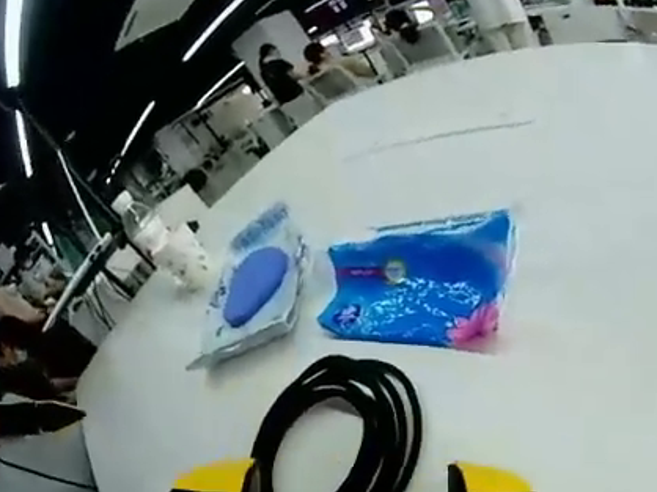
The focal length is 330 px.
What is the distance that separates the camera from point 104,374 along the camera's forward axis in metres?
0.45

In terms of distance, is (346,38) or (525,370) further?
(346,38)

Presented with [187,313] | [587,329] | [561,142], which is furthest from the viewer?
[187,313]

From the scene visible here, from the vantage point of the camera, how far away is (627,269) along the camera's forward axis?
0.13 metres

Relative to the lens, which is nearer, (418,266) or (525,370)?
(525,370)

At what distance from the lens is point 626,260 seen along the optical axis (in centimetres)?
13.4

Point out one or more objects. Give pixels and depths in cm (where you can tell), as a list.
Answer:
- flat pouch (253,288): 31.9 cm
- white worktop (643,305)
- blue packet (423,283): 20.5 cm

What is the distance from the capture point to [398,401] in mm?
147

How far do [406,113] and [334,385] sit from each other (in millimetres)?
520

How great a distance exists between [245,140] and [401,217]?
479.2 cm

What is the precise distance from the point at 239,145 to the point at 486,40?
3.73 metres

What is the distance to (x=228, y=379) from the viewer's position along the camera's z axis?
245 millimetres

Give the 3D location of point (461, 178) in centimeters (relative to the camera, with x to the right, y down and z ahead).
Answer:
(12.3, -6.8, 29.3)

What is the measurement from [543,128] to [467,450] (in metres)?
0.34

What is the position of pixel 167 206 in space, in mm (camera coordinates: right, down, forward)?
(-1082, -303, 2052)

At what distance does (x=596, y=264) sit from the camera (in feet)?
0.48

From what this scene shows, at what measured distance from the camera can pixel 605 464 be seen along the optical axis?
7.3cm

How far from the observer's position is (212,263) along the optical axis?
1.493 feet
